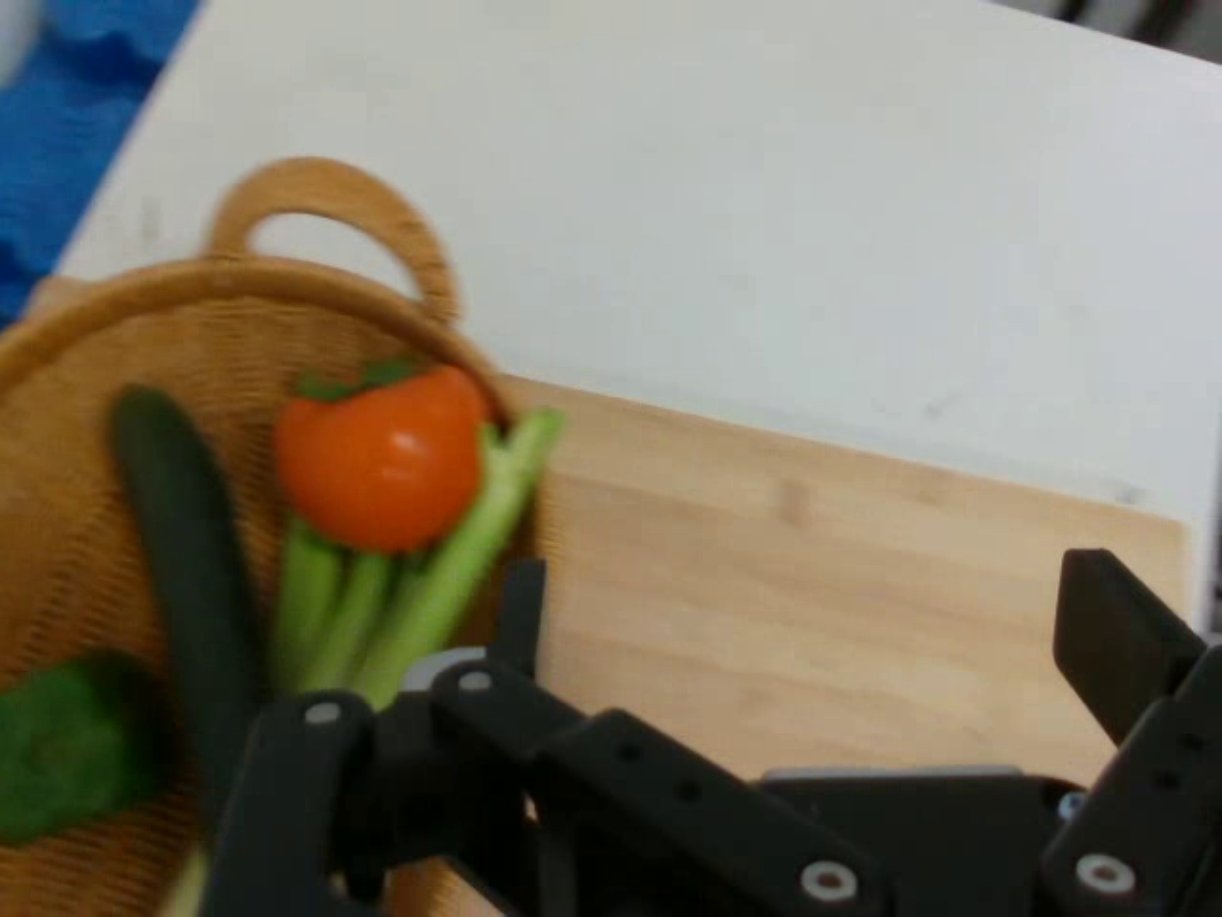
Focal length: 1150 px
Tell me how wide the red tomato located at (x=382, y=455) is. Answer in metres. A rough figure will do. about 0.08 metres
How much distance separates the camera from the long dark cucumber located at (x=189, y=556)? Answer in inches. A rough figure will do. about 18 inches
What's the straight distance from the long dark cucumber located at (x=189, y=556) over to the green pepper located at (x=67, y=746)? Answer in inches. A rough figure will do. about 3 inches
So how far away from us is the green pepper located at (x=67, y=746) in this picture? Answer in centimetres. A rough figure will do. about 41 centimetres
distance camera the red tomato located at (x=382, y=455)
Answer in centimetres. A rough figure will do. about 44 centimetres
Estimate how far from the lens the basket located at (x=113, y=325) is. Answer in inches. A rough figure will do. about 20 inches
